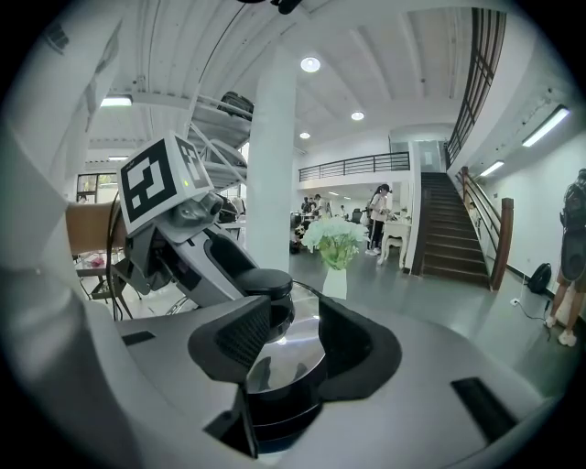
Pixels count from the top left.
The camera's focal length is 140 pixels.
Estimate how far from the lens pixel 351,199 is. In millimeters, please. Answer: Roughly 6664 mm from the viewpoint.
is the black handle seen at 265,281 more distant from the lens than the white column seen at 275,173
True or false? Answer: False.
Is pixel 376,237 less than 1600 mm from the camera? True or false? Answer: False.
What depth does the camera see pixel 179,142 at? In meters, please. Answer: Roughly 0.093 m.
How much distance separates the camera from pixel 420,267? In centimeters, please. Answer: Maybe 163.0 cm.
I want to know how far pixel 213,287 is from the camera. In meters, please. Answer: That's 0.098 m.
